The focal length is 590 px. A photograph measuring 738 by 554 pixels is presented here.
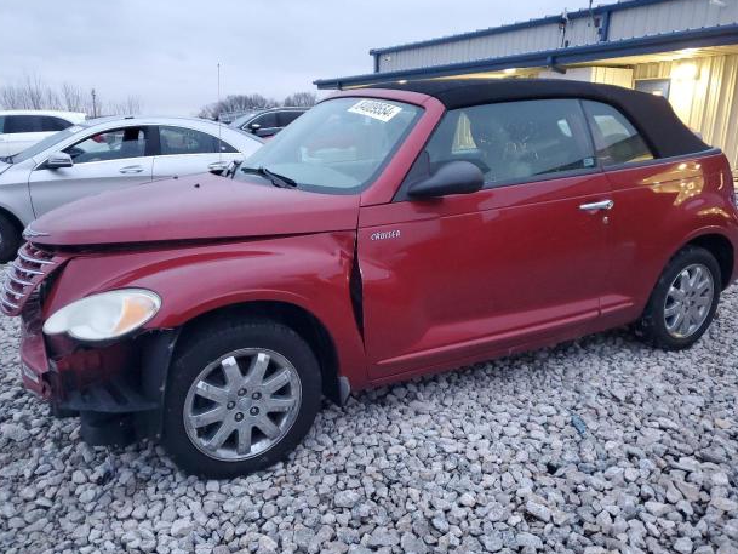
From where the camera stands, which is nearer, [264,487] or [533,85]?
[264,487]

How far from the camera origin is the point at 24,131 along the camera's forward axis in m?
11.3

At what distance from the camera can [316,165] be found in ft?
10.8

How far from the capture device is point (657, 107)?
3915 millimetres

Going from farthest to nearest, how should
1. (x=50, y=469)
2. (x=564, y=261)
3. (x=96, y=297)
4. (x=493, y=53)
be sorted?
(x=493, y=53) > (x=564, y=261) > (x=50, y=469) > (x=96, y=297)

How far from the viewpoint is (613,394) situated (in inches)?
138

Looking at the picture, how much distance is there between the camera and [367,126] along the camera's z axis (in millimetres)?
3300

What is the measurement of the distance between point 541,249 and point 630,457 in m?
1.16

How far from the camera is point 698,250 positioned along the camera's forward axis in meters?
3.97

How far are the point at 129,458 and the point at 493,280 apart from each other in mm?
2078

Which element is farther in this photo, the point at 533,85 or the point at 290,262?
the point at 533,85

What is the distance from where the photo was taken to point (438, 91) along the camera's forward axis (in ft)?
10.5

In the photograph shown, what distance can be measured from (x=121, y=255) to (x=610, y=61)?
14182 mm

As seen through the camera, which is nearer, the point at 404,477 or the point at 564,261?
the point at 404,477

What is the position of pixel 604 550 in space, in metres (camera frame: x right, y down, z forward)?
(0.93, 1.08, 2.32)

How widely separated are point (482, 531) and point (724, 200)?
9.69 ft

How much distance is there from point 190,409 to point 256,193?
1070 mm

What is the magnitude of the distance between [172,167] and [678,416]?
5842 millimetres

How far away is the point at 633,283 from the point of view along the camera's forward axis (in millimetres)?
3708

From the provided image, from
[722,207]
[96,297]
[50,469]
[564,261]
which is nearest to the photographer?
[96,297]

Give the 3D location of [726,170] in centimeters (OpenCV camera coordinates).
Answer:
(246, -73, 404)

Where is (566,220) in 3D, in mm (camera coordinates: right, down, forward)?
(1116, -322, 3321)

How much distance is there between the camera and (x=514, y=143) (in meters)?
3.30
